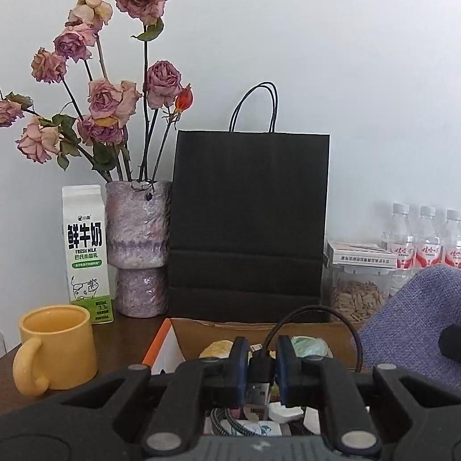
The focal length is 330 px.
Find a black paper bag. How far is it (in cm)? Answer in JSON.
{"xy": [249, 223], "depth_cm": 53.1}
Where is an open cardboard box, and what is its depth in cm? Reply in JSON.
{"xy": [220, 335], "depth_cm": 39.8}
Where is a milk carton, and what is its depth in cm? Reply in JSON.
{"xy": [86, 254], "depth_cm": 48.7}
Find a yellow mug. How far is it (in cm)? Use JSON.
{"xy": [57, 352], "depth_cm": 31.1}
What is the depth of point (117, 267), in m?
0.54
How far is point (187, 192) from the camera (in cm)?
52.5
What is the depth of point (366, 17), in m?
0.54
